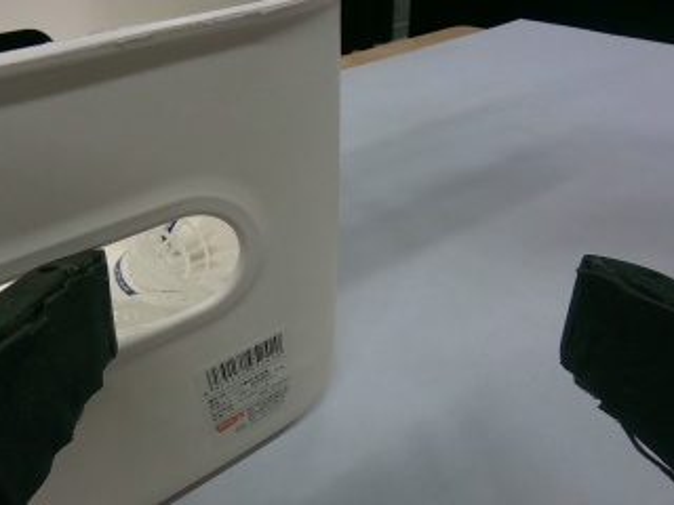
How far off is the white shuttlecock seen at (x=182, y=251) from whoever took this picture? 246 mm.
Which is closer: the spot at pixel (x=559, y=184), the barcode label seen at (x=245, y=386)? The barcode label seen at (x=245, y=386).
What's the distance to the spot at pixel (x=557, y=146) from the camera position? 359 mm.
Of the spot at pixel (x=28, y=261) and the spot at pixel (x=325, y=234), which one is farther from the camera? The spot at pixel (x=325, y=234).
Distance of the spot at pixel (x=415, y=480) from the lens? 164 mm.
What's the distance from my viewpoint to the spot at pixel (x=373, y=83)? 481 mm.
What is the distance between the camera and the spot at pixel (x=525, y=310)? 227 mm.
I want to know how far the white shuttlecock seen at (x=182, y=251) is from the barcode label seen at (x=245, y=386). 123 mm.
